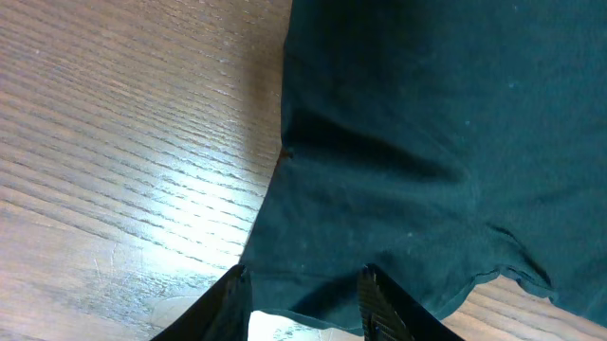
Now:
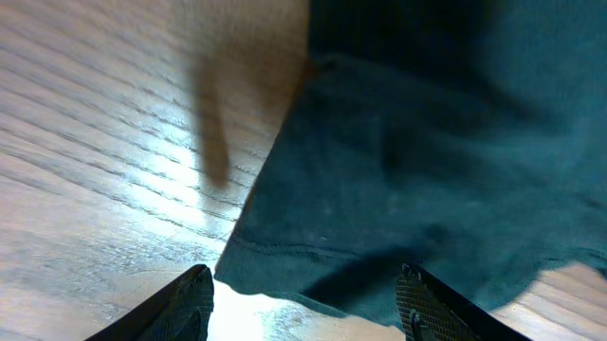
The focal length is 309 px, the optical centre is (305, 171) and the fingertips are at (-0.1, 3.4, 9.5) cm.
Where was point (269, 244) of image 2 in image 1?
[263, 272]
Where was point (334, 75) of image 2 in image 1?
[299, 156]
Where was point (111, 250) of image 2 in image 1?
[152, 281]
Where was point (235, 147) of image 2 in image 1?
[237, 203]
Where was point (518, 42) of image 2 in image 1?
[419, 125]
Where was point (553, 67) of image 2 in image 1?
[446, 139]
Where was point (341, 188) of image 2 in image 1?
[313, 229]
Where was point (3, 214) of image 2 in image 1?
[80, 257]
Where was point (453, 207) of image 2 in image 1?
[396, 238]
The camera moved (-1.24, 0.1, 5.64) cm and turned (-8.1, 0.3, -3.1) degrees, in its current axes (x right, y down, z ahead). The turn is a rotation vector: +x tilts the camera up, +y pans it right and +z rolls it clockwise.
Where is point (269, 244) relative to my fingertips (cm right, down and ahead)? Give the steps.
Match in image 1: (263, 272)
Lens distortion: small
With the camera's turn undone = (263, 272) rotated by (8.1, -0.3, 3.1) degrees = (259, 223)
Shift in y = 223 - 244 = -21 px
Pixels from centre = 223 - 171 = 52 px
Depth = (focal length · move down - pixels from centre · move ahead) / shift = (309 · 0.1 - 52 · 5.64) / (-21) = (30.9 - 293.28) / (-21) = -262.38 / (-21) = 12.5 cm
Right of the camera = (x - centre x) · depth / focal length = (269 - 305) · 12.5 / 309 = -1.5 cm
Down from the camera = (y - centre y) · depth / focal length = (244 - 171) · 12.5 / 309 = 3.0 cm
Offset = (right, down, depth) - fingertips = (-1.5, 3.0, 12.5) - (-0.1, 3.4, 9.5) = (-1.4, -0.4, 3.0) cm
Would the fingertips close on that exact spot? no
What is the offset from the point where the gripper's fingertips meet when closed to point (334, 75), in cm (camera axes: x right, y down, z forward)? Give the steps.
Match in image 1: (299, 156)
Lens distortion: small
With the camera's turn undone = (299, 156) rotated by (8.1, -0.3, 3.1) degrees = (299, 111)
Shift in y = 111 - 75 = 36 px
Pixels from centre = 111 - 171 = -60 px
Depth = (focal length · move down - pixels from centre · move ahead) / shift = (309 · 0.1 - (-60) · 5.64) / 36 = (30.9 - (-338.4)) / 36 = 369.3 / 36 = 10.3 cm
Right of the camera = (x - centre x) · depth / focal length = (334 - 305) · 10.3 / 309 = 1.0 cm
Down from the camera = (y - centre y) · depth / focal length = (75 - 171) · 10.3 / 309 = -3.2 cm
Offset = (right, down, depth) - fingertips = (1.0, -3.2, 10.3) - (-0.1, 3.4, 9.5) = (1.1, -6.6, 0.8) cm
Would the fingertips close on that exact spot? no
